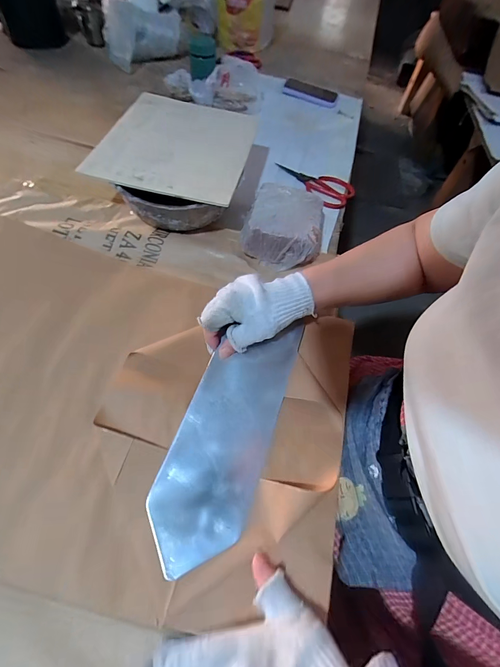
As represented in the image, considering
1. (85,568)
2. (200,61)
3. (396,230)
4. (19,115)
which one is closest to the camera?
(85,568)

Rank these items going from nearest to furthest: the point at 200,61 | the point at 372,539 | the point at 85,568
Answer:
the point at 85,568
the point at 372,539
the point at 200,61

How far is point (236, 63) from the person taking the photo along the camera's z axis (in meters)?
0.756

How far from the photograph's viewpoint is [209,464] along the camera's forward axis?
0.328 meters

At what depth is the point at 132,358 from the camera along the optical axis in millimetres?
370

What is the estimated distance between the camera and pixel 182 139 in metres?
0.542

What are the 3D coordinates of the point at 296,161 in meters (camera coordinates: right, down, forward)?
(0.106, -0.395, 0.713)

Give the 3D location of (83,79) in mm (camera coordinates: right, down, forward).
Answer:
(-418, -639, 780)

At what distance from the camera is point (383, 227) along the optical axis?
1.862m

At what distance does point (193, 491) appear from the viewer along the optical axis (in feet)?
1.027

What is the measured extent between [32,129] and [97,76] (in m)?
0.277

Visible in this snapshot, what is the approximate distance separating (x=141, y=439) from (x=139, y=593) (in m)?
0.129

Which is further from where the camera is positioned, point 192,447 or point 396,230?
point 396,230

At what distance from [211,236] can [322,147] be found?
424 mm

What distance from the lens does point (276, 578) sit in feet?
0.900

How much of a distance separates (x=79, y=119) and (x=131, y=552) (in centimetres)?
87.6

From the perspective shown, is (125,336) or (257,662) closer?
(257,662)

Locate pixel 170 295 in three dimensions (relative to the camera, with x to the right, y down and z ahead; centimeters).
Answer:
(-11.3, -5.5, 44.4)

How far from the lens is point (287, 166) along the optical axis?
67.8cm

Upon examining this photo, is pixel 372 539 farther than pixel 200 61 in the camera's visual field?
No

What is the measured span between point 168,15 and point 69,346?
115.2cm

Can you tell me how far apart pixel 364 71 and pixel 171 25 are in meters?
0.637

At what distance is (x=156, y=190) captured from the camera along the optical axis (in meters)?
0.475
